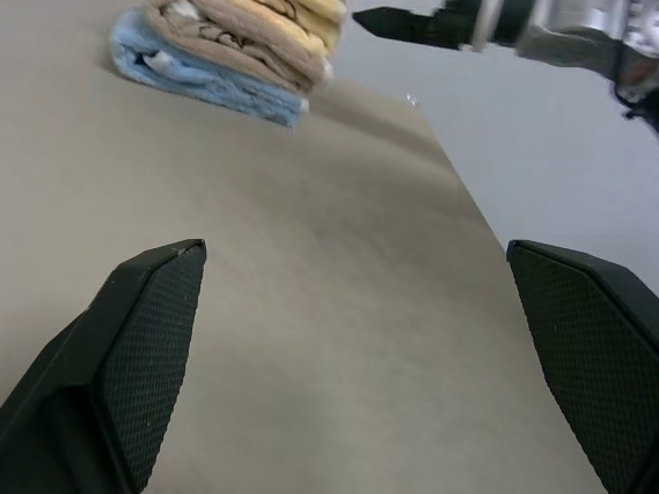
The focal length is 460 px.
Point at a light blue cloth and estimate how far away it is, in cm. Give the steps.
Pixel: (176, 71)
Endpoints: (112, 32), (286, 126)
Size in pixels = √((286 − 112)² + (126 − 32)²) = 198 px
True size ≈ 15.5 cm
Distance = focal length × true size ÷ size in pixels = 460 × 15.5 ÷ 198 = 36.0 cm
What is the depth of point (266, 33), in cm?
35.4
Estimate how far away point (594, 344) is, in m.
0.072
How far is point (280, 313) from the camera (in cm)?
20.8
